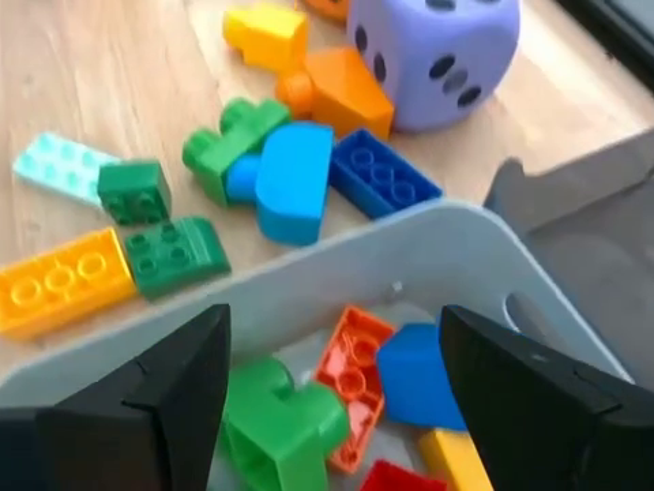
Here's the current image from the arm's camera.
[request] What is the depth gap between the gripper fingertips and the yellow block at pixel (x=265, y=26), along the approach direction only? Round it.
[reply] roughly 24 centimeters
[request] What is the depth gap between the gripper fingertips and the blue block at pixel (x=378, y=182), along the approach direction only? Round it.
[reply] roughly 15 centimeters
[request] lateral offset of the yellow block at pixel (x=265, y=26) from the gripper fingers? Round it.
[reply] left: 3 centimeters
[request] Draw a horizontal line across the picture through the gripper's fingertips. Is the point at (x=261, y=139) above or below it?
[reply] above
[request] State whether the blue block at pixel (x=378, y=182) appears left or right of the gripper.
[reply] right
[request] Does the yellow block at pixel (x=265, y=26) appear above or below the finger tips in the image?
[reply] above
